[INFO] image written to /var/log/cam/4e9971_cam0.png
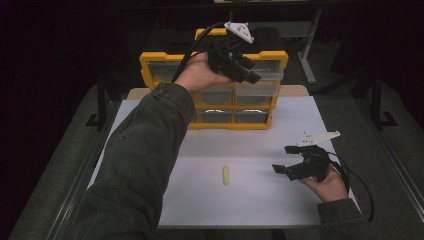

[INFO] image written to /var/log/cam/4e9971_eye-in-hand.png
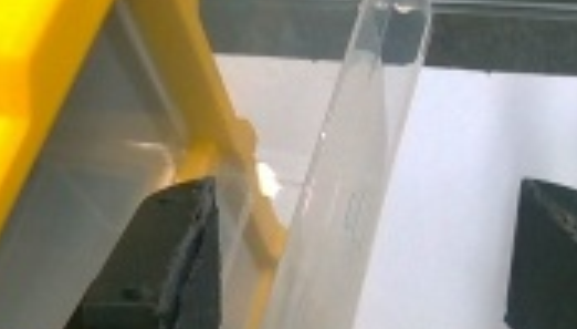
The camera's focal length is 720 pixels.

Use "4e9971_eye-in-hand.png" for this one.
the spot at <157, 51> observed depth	196 millimetres
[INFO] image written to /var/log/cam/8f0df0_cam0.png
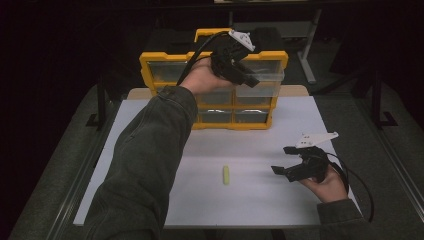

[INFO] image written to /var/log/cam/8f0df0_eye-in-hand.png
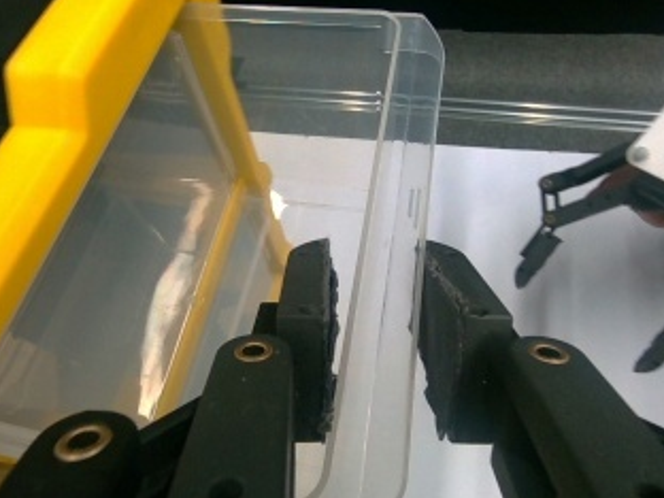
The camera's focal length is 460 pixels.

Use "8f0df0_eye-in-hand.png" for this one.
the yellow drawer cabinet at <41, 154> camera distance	93 millimetres
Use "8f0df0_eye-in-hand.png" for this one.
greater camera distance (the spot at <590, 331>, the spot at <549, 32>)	The spot at <549, 32>
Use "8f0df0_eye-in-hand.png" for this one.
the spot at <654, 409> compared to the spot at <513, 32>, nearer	The spot at <654, 409>
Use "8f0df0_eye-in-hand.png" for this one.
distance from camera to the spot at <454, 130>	1383 millimetres
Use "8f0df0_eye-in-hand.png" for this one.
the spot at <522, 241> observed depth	413 millimetres
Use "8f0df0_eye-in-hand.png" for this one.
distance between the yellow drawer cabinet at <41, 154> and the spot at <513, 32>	1722 millimetres
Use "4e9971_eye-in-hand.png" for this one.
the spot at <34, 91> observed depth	132 millimetres
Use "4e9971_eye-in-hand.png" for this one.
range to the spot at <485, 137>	470 millimetres
